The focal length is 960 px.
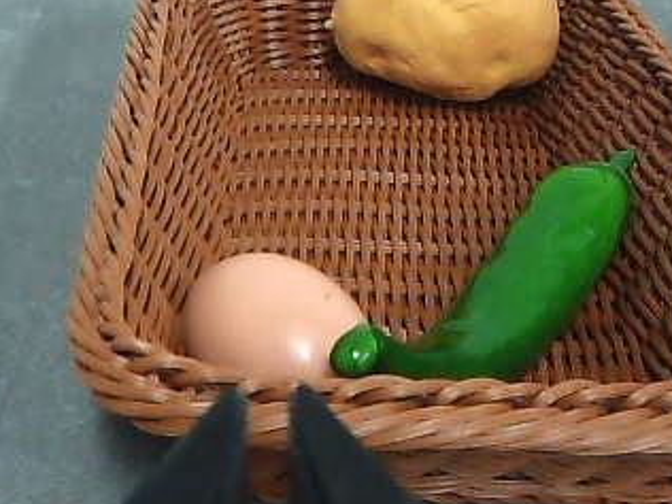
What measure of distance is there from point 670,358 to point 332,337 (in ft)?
0.366

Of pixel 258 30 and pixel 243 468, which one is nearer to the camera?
pixel 243 468

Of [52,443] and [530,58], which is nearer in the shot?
[52,443]

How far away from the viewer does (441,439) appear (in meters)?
0.200

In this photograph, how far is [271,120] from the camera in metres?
0.399

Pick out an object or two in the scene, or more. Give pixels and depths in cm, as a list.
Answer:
- green pepper (519,281): 28.1 cm
- orange-yellow fruit (445,15): 37.2 cm
- egg (273,317): 24.1 cm

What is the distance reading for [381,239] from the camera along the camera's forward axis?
341 mm

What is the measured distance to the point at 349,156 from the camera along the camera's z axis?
0.383m

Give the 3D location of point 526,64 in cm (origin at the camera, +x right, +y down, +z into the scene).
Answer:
(7.7, -7.7, 39.6)

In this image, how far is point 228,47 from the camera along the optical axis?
1.374 feet

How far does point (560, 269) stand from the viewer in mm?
288

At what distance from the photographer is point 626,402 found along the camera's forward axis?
208 mm

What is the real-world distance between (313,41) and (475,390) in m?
0.262

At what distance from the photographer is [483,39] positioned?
0.380 m

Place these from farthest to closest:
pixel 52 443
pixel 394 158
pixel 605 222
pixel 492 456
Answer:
pixel 394 158 > pixel 605 222 > pixel 52 443 > pixel 492 456

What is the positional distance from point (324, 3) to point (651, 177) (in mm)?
172

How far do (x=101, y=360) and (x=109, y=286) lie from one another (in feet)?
0.081

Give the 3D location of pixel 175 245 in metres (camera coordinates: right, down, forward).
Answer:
(-0.047, -0.002, 0.280)
